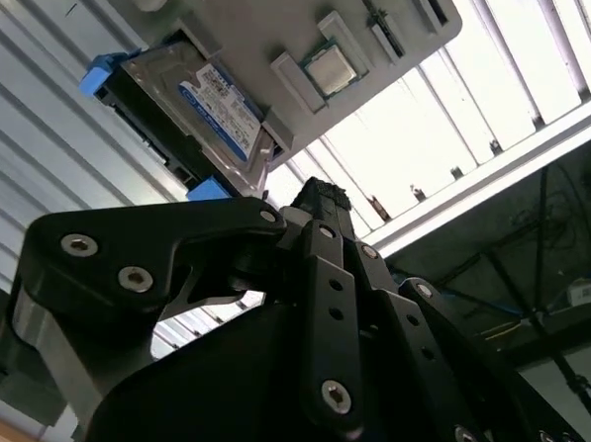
- the depth at the spot at pixel x=36, y=302? Reply in plain English.
- Roughly 2.8 in from the viewpoint.
- the depth at the spot at pixel x=562, y=224? Reply in plain English.
- Roughly 52.1 in from the viewpoint.
- the depth at the spot at pixel x=586, y=157? Reply in plain English.
- Roughly 47.5 in from the viewpoint.
- the depth at the spot at pixel x=506, y=170? Reply in plain English.
- Roughly 14.6 in from the viewpoint.
- the depth at the spot at pixel x=442, y=330? Reply in plain English.
- Roughly 4.1 in from the viewpoint.
- the depth at the spot at pixel x=154, y=35? Reply in plain English.
- Roughly 12.5 in from the viewpoint.
- The spot at pixel x=553, y=142 — depth? Reply in plain English.
- Roughly 14.0 in from the viewpoint.
- How far is the spot at pixel x=506, y=170 to the spot at pixel x=154, y=35? Reply in plain English.
- ~13.1 in
